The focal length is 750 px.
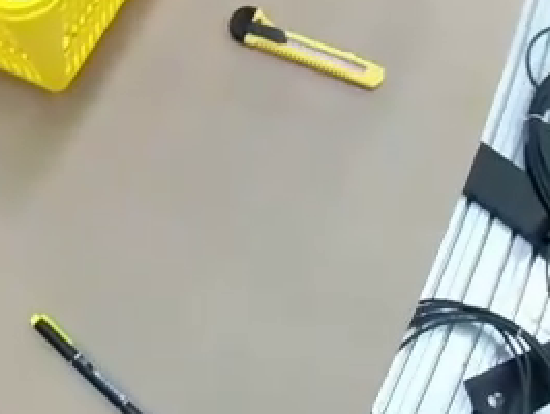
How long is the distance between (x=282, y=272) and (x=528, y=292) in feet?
1.060

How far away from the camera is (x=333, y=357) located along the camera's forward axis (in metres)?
0.580

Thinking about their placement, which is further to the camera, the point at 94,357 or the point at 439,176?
the point at 439,176

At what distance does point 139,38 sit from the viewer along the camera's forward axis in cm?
65.3

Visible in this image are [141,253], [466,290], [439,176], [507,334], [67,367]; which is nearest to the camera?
[67,367]

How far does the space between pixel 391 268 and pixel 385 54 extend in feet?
0.652

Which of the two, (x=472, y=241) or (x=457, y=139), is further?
(x=472, y=241)

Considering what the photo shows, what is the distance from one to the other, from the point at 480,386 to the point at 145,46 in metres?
0.460

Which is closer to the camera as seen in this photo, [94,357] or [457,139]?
[94,357]

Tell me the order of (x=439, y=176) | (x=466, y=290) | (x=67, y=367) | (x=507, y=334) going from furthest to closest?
(x=466, y=290)
(x=507, y=334)
(x=439, y=176)
(x=67, y=367)

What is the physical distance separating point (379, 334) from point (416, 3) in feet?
1.046

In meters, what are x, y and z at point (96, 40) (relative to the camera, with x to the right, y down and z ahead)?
(-0.152, -0.146, 0.626)

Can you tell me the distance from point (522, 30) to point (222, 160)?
47.2cm

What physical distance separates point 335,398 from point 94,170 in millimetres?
270

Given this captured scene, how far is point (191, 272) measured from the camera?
0.590 metres

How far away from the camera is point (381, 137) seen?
648 millimetres

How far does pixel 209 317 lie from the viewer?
58.0 centimetres

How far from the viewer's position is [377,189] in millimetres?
631

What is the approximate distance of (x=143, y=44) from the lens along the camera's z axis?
0.651 meters

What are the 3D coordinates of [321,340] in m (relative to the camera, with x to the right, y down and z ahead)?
(0.038, 0.104, 0.584)

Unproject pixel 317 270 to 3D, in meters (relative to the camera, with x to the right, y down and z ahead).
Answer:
(0.035, 0.050, 0.602)

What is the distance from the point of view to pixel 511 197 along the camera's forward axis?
0.791 meters

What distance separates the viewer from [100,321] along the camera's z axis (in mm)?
569
